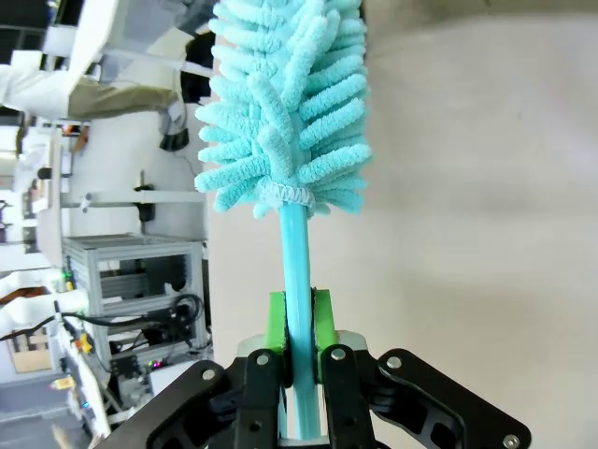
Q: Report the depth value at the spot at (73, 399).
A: 177.6 cm.
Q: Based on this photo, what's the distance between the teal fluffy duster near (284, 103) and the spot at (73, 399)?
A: 260.6 cm.
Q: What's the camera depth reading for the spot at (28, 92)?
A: 132.7 cm.
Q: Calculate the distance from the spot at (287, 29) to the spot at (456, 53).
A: 15.2 cm.
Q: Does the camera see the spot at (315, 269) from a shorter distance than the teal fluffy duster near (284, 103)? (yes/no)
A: No.
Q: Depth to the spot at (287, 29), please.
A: 11.6 cm.
